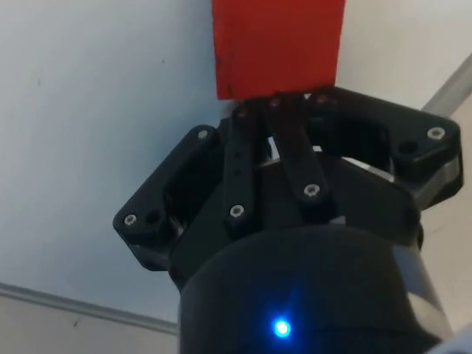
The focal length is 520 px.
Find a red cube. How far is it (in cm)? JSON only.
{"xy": [276, 15], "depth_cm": 17.7}
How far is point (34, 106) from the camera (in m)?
0.298
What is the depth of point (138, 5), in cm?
25.8
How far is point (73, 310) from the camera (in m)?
0.436
